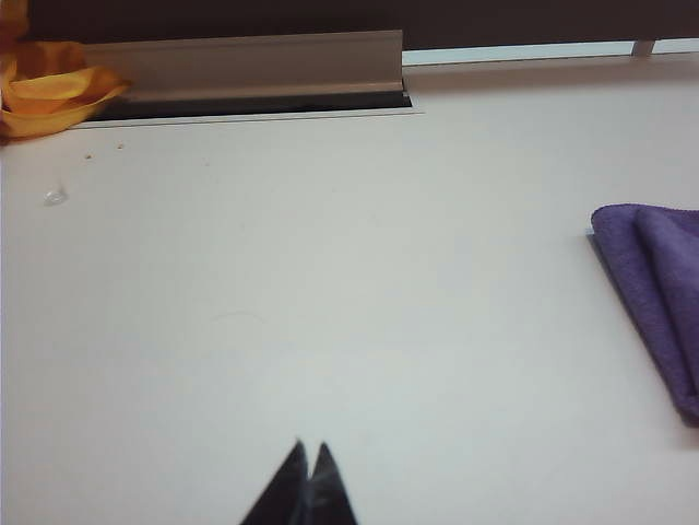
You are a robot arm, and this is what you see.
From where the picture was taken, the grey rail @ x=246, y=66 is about 22.9in away.
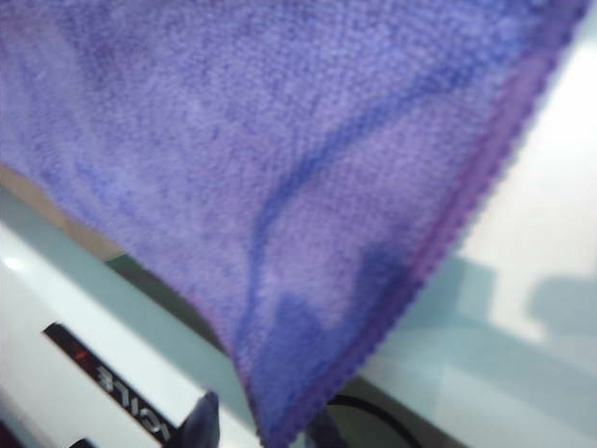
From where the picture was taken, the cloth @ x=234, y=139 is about 3.8in away.
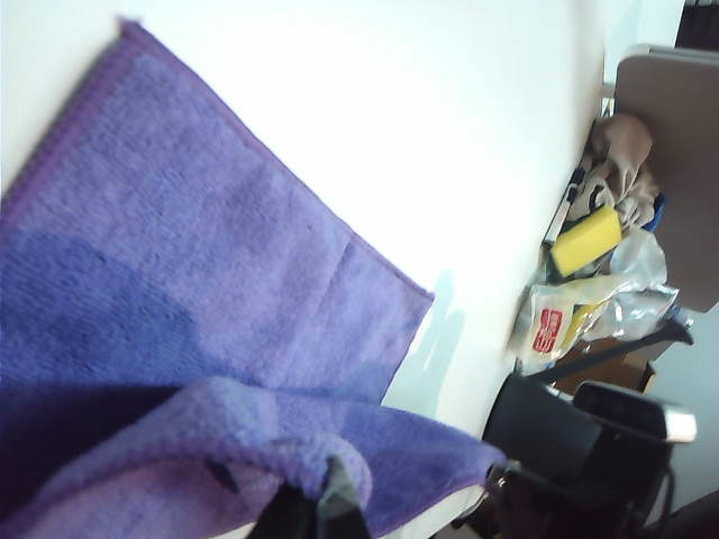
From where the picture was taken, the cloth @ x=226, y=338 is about 7.9in away.
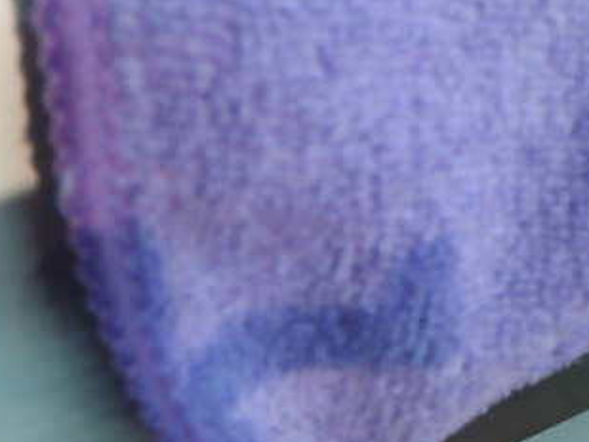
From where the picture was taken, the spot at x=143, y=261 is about 3.3in away.
